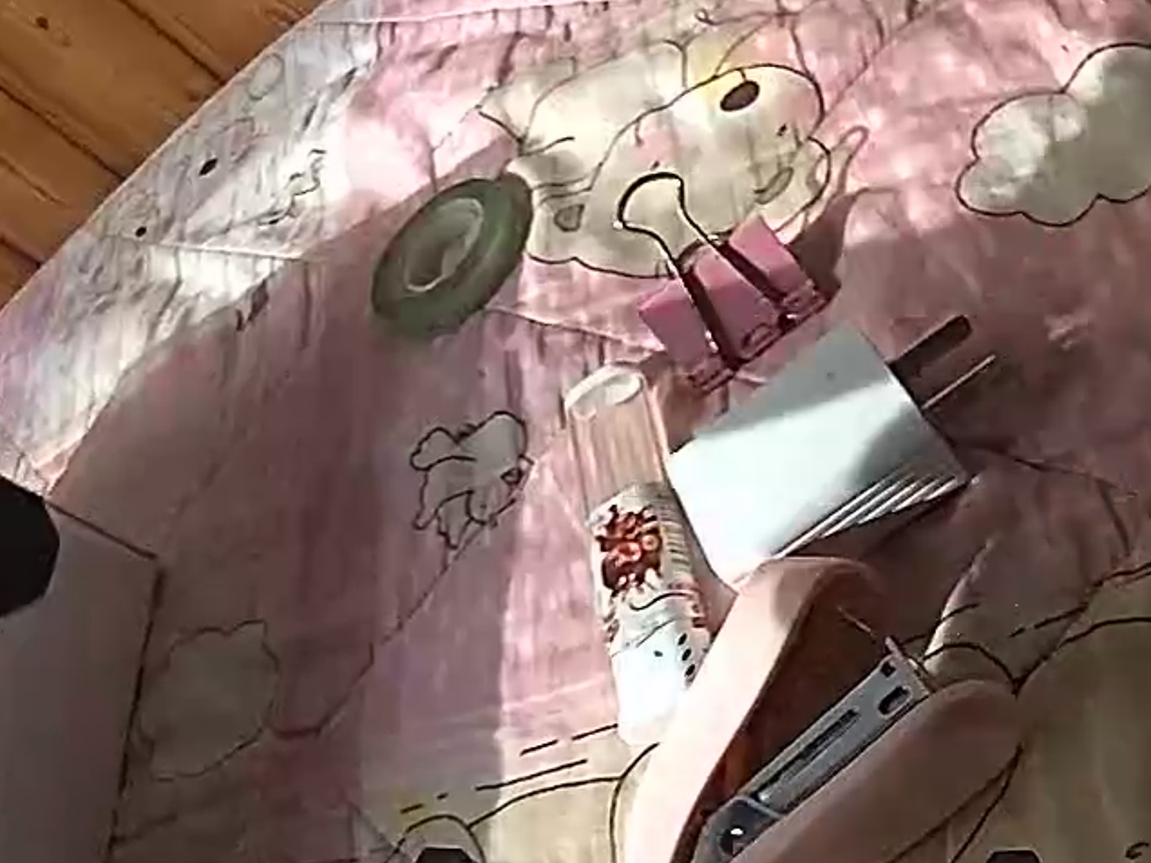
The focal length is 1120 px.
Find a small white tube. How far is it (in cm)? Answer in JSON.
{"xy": [637, 565], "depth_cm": 20.3}
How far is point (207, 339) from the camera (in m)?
0.363
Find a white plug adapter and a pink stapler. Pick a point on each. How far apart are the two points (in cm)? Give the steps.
White plug adapter: at (818, 456), depth ≈ 17.8 cm
Pink stapler: at (818, 764), depth ≈ 15.6 cm
Difference across the image ≈ 4.6 cm
Depth difference = 17.8 − 15.6 = 2.2 cm
Straight-line distance = √(difference across the image² + depth difference²) = √(4.6² + 2.2²) = 5.1 cm
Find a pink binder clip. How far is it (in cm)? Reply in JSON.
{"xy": [737, 293], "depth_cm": 21.8}
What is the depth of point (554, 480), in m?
0.236
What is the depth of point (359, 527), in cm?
26.7
